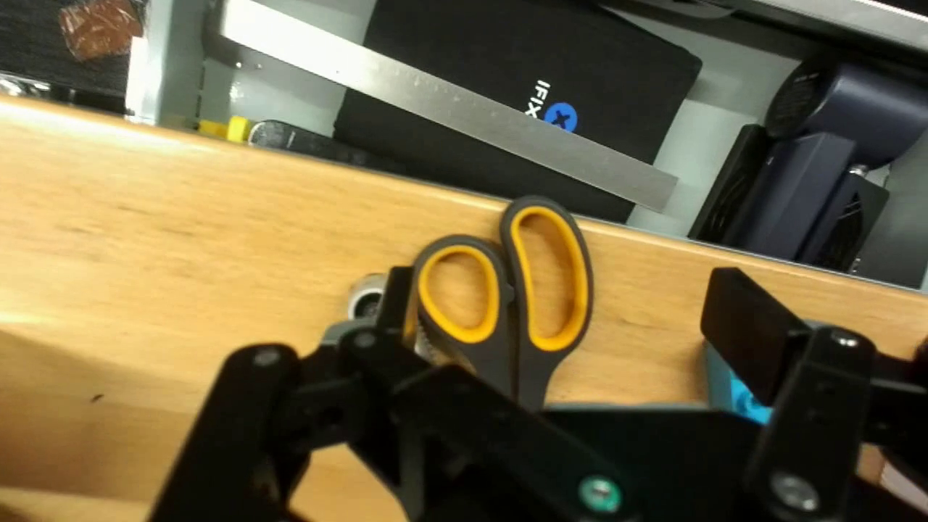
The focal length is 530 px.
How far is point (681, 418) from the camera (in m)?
0.093
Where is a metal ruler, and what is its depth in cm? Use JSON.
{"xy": [256, 26], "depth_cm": 31.6}
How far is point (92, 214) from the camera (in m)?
0.211
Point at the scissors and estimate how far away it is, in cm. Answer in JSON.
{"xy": [513, 356], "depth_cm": 22.9}
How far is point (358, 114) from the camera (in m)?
0.347
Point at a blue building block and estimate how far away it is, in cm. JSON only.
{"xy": [733, 399], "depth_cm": 24.8}
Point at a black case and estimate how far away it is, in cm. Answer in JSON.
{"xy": [494, 46], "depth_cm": 35.0}
